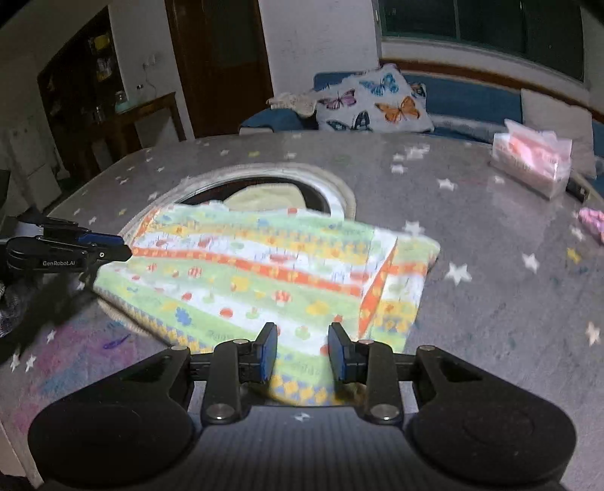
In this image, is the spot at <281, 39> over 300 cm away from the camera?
nope

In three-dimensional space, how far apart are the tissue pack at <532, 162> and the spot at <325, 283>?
about 34.8 cm

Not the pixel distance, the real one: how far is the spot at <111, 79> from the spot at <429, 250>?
about 340.5 cm

